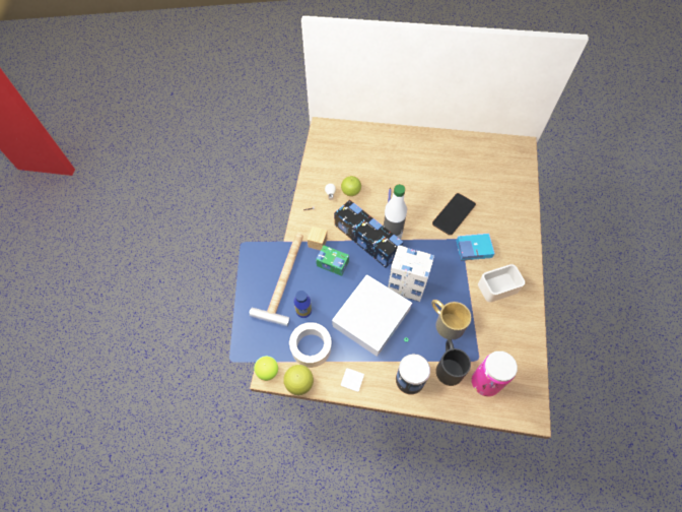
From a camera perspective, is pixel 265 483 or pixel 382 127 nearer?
pixel 382 127

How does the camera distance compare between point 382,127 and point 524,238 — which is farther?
point 382,127

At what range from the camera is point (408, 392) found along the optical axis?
1.279 meters

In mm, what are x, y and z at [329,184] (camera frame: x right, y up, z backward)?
(-37, 225, -1578)

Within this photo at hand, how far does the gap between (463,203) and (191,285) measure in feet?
4.886

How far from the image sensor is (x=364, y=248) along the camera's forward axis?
58.53 inches

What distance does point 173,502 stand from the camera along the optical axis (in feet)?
6.643

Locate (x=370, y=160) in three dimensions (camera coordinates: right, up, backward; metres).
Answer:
(0.097, 0.316, -1.664)

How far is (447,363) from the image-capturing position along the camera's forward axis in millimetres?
1333

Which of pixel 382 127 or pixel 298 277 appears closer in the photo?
pixel 298 277

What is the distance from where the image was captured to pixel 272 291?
1.438 metres

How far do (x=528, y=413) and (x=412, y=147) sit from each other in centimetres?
88.6

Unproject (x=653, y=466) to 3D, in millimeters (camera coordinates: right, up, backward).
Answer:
(1257, -850, -2102)

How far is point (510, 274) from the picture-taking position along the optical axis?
4.754ft

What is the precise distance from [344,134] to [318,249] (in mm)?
457

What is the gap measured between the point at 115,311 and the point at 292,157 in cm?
126.5

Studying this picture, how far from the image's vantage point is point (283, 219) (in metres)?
2.677

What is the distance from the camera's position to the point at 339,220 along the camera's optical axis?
1.490 metres

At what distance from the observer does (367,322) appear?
52.70 inches

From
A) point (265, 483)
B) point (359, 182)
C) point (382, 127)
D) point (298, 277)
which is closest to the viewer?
point (298, 277)

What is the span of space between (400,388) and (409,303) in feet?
0.740

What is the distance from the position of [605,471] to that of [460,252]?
4.234 feet

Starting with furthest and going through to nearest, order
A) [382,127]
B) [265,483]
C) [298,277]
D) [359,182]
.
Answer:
1. [265,483]
2. [382,127]
3. [359,182]
4. [298,277]
